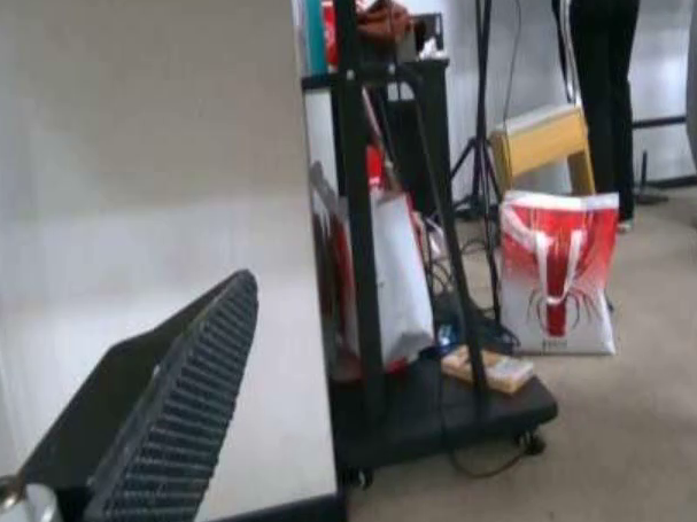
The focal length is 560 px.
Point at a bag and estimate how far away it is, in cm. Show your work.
Location: (557, 239)
Endpoints: (503, 271), (607, 274)
Apparent size = √((607 − 503)² + (274 − 271)²) = 104 px
Actual size ≈ 25.4 cm
Depth = focal length × actual size / apparent size = 560 × 25.4 / 104 = 136.8 cm
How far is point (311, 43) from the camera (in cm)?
98.6
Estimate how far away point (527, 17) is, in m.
2.934
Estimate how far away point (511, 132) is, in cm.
221.1
